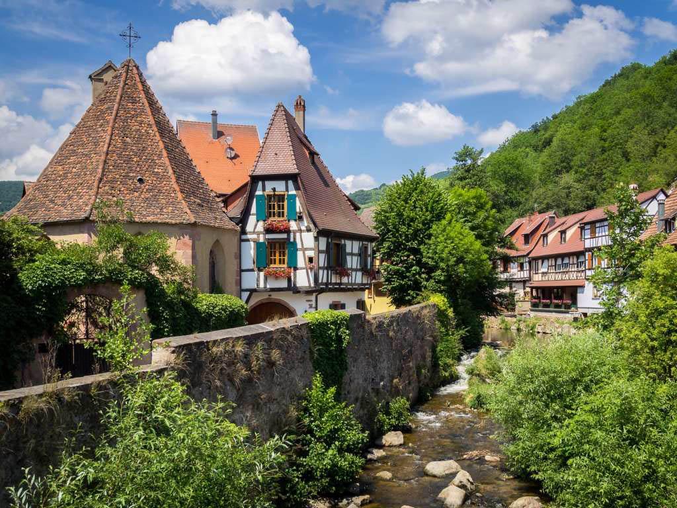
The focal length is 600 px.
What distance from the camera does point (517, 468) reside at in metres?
14.2

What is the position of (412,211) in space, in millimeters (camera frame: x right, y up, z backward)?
(3940, 2259, -31891)

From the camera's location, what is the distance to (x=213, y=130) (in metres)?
35.2

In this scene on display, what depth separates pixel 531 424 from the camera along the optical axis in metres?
13.4

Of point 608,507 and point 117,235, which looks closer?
point 608,507

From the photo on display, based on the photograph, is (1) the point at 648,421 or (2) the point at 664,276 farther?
(2) the point at 664,276

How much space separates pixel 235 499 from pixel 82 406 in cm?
216

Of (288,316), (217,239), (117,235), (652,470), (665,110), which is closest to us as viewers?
(652,470)

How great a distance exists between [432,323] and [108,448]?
2087 cm

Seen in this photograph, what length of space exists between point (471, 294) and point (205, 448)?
30.0 meters

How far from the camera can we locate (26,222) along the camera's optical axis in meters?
15.2

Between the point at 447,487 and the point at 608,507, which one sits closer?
the point at 608,507

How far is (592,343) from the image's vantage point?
14.2 meters

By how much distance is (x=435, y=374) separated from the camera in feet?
84.3

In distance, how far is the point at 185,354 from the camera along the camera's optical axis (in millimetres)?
9539

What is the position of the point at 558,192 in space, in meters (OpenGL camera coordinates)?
(28.07, 7.89, -76.88)

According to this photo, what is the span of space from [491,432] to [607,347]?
226 inches

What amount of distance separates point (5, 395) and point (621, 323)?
13758 millimetres

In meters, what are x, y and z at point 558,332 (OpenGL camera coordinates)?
(6.65, -2.37, -18.20)

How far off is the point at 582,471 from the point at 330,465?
493 cm

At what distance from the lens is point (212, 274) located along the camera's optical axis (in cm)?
2327

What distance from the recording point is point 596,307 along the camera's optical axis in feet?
151

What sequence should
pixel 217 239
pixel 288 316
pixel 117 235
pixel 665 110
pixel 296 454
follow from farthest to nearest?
pixel 665 110 > pixel 288 316 > pixel 217 239 > pixel 117 235 > pixel 296 454
